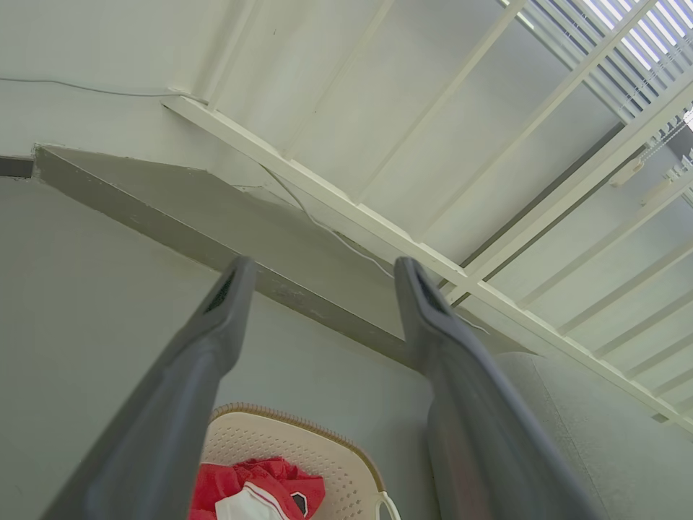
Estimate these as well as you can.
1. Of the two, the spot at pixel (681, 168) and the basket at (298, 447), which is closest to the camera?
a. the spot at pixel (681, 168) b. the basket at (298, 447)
b.
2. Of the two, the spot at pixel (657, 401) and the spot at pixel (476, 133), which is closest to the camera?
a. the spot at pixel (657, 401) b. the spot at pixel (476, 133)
b.
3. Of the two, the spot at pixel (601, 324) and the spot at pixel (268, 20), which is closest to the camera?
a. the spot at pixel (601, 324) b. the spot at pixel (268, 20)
b.
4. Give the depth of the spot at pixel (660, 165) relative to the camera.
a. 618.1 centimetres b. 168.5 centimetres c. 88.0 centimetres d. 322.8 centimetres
c.
